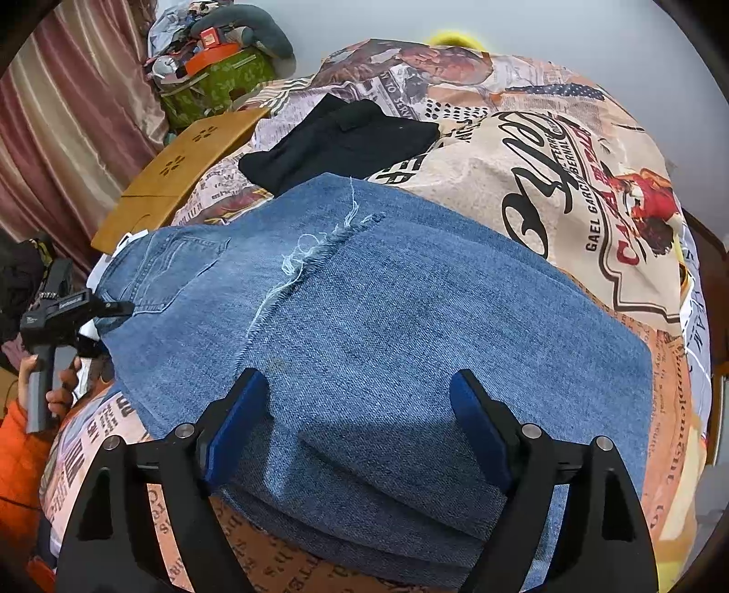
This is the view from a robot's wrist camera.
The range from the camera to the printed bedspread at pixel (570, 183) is eight inches.
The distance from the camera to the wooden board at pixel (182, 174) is nineteen inches.
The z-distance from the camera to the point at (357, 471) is four inches.
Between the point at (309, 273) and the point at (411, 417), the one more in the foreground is the point at (411, 417).
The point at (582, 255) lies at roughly eight inches from the camera.
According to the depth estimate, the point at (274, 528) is three inches from the camera.
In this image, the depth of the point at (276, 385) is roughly four inches.
